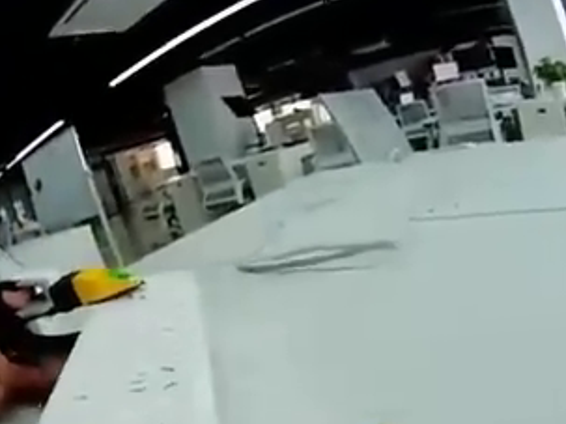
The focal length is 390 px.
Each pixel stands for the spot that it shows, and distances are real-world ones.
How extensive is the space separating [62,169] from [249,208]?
6.586ft

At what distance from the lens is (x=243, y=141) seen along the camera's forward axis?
19.830 ft

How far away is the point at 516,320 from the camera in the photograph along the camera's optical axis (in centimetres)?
21.3

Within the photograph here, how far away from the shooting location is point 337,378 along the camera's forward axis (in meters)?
0.21

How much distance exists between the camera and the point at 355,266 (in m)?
0.38

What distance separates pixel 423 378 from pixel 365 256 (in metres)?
0.21

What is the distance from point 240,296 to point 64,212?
2.53 metres

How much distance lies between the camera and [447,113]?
278.2cm

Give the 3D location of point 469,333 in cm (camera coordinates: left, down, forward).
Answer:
(-11.9, 6.9, 21.7)

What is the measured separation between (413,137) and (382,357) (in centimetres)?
534.3

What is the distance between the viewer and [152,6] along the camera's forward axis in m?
3.21

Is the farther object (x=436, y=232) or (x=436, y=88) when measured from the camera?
(x=436, y=88)

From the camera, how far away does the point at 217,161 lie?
4.03 meters

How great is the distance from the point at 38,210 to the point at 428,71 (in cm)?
543.5

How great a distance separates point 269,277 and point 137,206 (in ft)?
16.42

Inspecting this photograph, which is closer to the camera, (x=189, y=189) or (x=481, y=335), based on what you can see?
(x=481, y=335)

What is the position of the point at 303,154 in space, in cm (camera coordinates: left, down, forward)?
(-22.1, -59.8, 405.5)

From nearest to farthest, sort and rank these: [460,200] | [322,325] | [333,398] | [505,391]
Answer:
[505,391]
[333,398]
[322,325]
[460,200]

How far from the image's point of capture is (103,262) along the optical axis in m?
2.05

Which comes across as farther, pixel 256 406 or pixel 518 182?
pixel 518 182

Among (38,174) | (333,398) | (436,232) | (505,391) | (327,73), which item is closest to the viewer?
(505,391)

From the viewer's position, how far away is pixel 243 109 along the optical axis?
5122 millimetres

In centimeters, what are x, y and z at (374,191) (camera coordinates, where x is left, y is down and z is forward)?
(-17.1, -4.0, 72.2)
